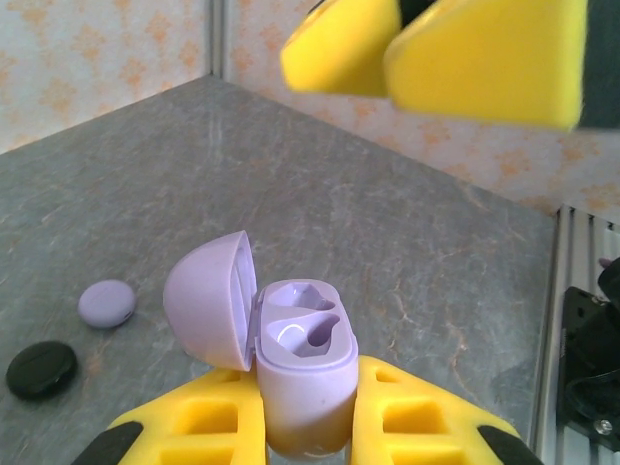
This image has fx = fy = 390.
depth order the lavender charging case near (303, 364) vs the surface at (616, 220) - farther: surface at (616, 220)
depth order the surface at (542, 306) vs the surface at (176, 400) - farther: surface at (542, 306)
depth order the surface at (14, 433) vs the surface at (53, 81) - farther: surface at (53, 81)
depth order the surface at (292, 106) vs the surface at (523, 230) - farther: surface at (292, 106)
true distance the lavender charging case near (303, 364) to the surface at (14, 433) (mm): 337
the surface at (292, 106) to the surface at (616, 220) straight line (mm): 612
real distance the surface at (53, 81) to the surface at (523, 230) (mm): 730
